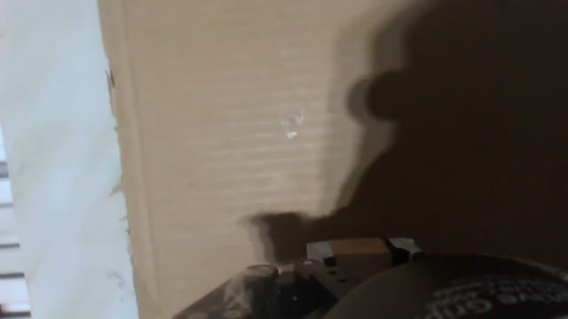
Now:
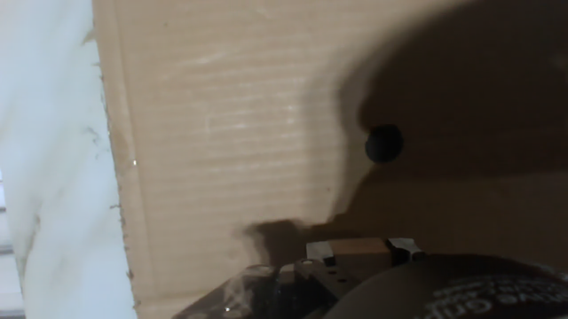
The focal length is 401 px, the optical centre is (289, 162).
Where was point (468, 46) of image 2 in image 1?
[481, 212]
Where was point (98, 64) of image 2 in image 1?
[125, 216]
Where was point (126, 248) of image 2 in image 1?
out of view
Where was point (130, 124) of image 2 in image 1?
[154, 275]
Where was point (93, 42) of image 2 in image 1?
[121, 195]
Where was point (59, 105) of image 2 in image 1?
[87, 252]
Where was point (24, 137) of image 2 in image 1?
[53, 281]
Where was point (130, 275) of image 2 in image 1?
out of view
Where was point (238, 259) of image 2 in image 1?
out of view
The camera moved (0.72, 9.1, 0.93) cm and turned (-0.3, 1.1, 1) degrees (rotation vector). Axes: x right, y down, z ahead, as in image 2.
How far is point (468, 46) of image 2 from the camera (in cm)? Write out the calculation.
Match in image 1: (481, 212)
Lens distortion: small
With the camera's turn undone = (481, 212) rotated by (0.3, -1.1, -1) degrees = (472, 206)
Parallax in y = 206 − 46 = 160 px
Pixels from centre = 206 − 162 = 44 px
Depth = (focal length × move down − pixels from centre × move ahead) ÷ parallax = (401 × 9.1 − 44 × 0.93) ÷ 160 = (3649.1 − 40.92) ÷ 160 = 3608.18 ÷ 160 = 22.6 cm
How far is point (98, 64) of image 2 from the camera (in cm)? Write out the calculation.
Match in image 1: (125, 216)
Lens distortion: small
With the camera's turn undone = (125, 216) rotated by (0.3, -1.1, -1) degrees = (117, 217)
Parallax in y = 217 − 64 = 153 px
Pixels from centre = 217 − 162 = 55 px
Depth = (focal length × move down − pixels from centre × move ahead) ÷ parallax = (401 × 9.1 − 55 × 0.93) ÷ 153 = (3649.1 − 51.15) ÷ 153 = 3597.95 ÷ 153 = 23.5 cm
